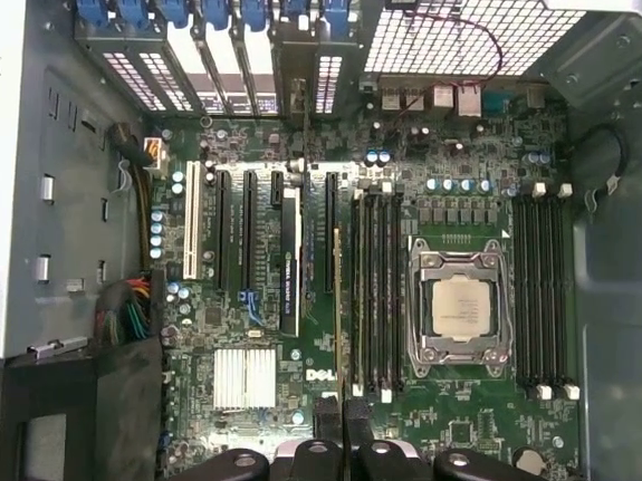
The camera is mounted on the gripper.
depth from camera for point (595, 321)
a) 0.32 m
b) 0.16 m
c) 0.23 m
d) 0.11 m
a)

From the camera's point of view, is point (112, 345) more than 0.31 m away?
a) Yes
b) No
b)

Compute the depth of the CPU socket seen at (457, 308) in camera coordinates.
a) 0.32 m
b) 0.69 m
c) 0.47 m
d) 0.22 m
a)

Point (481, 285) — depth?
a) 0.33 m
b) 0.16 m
a)

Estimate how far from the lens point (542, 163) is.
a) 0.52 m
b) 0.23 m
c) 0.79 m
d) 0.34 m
d)

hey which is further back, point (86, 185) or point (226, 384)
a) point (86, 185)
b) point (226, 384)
b)

